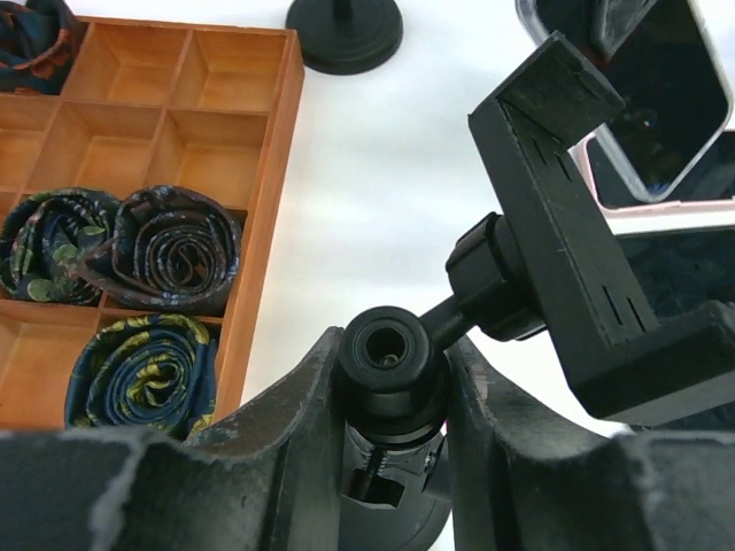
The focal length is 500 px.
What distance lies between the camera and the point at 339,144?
0.433m

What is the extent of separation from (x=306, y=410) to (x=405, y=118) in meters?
0.391

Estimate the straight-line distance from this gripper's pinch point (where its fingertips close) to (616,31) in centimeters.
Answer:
17.7

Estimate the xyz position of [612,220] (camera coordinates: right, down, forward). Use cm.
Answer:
(19.9, -4.4, 38.7)

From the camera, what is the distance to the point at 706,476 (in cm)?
3.0

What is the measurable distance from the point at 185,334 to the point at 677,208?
0.382m

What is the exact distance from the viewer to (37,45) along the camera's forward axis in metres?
0.407

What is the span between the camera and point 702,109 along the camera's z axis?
25.6 centimetres

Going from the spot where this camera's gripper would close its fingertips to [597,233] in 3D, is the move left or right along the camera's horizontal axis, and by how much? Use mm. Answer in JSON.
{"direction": "right", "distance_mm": 36}

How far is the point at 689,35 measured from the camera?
0.777 feet

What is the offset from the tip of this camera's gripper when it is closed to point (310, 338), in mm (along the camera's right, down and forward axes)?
(-50, 27, 218)

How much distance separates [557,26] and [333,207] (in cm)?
23.0

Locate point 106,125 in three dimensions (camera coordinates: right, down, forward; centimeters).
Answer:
(-21.6, -12.4, 42.7)

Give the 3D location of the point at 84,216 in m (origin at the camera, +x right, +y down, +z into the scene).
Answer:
(-0.185, -0.039, 0.340)

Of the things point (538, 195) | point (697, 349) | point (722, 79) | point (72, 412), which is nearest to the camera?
point (697, 349)

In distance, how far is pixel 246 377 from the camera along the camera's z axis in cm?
35.9

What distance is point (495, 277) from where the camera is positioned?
0.315 ft

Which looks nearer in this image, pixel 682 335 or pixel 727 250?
pixel 682 335

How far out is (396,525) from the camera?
0.932 feet

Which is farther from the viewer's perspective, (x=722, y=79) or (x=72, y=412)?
(x=72, y=412)

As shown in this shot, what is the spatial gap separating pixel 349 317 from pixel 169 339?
4.81 inches

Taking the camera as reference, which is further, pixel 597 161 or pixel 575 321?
pixel 597 161

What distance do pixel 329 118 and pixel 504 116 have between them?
0.370 meters

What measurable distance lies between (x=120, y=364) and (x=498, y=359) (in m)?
0.252

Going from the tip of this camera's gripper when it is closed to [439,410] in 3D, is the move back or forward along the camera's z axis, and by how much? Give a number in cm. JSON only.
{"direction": "back", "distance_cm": 6.3}

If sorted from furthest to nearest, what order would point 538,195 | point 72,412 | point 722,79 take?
point 72,412 > point 722,79 > point 538,195

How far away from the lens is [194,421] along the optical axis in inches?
11.19
